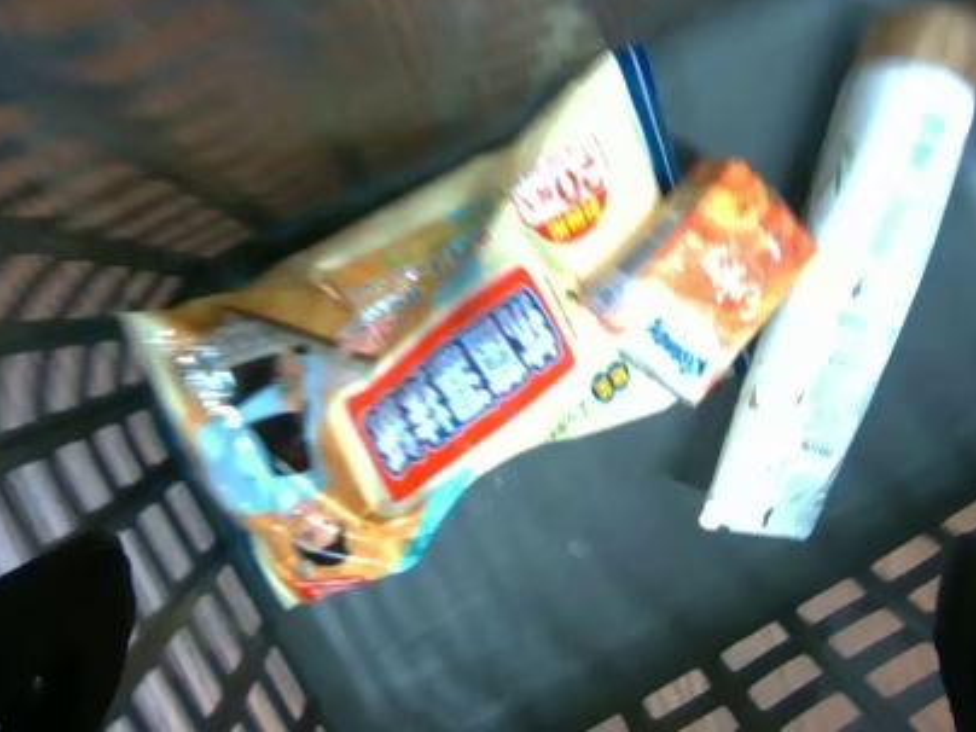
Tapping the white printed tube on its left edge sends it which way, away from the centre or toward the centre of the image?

away from the centre

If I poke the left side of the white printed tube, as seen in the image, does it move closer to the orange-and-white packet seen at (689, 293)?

no

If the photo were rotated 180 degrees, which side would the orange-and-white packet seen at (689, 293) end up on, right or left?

left

